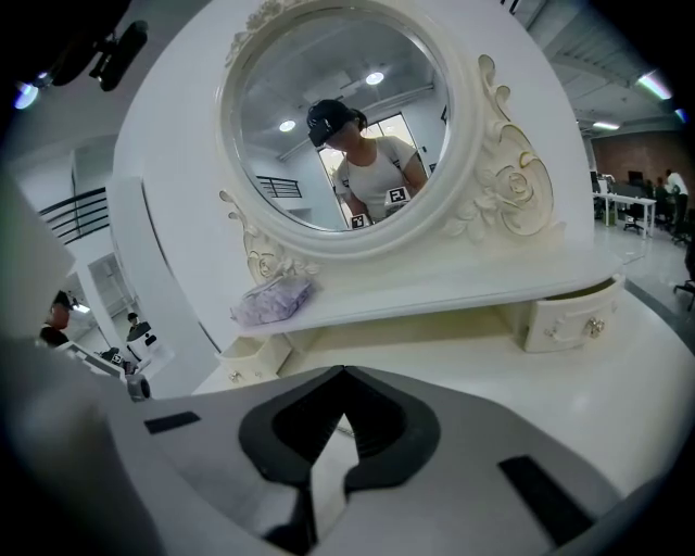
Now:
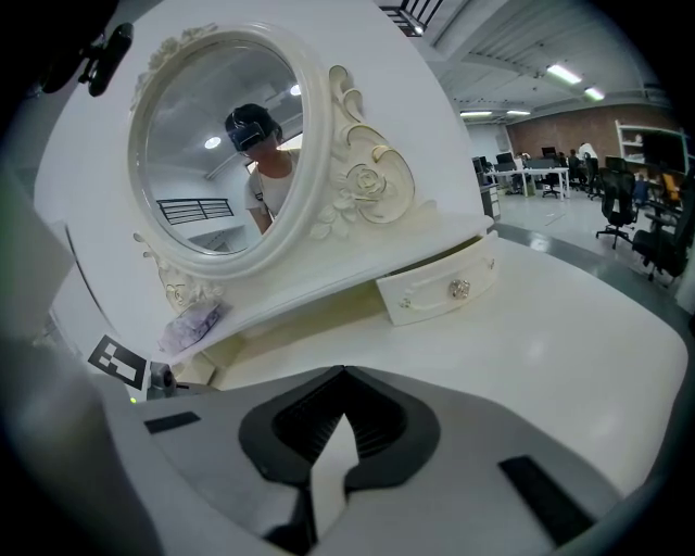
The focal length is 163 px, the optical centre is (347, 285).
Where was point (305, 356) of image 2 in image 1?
[418, 366]
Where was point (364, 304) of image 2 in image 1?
[483, 320]
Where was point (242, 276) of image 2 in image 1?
[349, 259]
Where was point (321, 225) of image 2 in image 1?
[458, 221]
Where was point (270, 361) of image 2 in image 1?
[367, 360]
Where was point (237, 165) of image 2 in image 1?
[308, 150]
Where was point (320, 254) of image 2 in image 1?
[446, 254]
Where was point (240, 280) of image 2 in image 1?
[343, 263]
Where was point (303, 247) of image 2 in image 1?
[430, 241]
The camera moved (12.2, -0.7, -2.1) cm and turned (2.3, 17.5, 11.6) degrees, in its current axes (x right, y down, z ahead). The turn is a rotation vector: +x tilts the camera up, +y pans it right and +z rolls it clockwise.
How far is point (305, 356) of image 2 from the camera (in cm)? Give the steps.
Match in image 1: (418, 366)
Lens distortion: too large to triangulate
Depth: about 24.5 cm
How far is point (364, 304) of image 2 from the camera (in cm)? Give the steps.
Match in image 1: (483, 320)
Lens distortion: too large to triangulate
Depth: about 29.4 cm
